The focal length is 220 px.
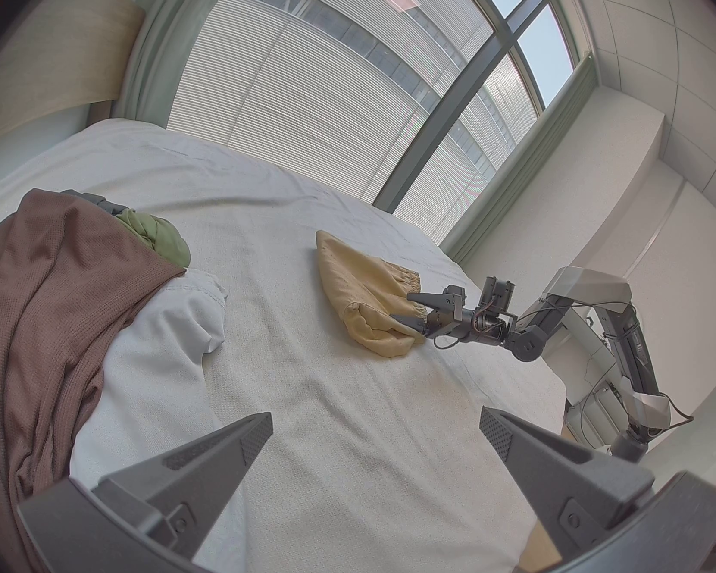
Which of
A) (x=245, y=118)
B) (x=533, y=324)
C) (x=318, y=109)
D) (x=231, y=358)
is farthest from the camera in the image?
(x=318, y=109)

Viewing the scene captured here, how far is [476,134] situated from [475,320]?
1.659 m

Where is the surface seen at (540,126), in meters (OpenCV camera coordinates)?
(1.472, -1.369, 1.269)

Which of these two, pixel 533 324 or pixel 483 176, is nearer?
pixel 533 324

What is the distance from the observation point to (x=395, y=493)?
172mm

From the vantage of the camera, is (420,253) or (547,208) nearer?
(420,253)

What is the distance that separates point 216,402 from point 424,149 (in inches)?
62.37

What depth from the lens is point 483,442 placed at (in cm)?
28.4

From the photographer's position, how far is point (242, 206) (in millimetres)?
463

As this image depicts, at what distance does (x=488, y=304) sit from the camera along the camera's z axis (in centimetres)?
35.6

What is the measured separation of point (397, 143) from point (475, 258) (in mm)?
1298

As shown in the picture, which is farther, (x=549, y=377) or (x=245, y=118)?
(x=245, y=118)

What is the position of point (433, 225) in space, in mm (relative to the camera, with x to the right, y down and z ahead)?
(626, -520, 1796)

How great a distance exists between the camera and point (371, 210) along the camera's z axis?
1.215 meters

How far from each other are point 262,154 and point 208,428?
1245mm

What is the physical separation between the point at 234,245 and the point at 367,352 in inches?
11.19

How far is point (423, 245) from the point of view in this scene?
1.216 m

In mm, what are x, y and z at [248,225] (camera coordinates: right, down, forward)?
(-220, -124, 420)

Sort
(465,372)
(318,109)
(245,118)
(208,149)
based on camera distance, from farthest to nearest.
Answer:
(318,109), (245,118), (208,149), (465,372)

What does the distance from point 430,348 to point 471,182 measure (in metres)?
1.721

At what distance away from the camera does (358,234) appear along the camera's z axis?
0.735 m

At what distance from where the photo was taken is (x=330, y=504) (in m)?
0.142

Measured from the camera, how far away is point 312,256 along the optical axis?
0.461 metres
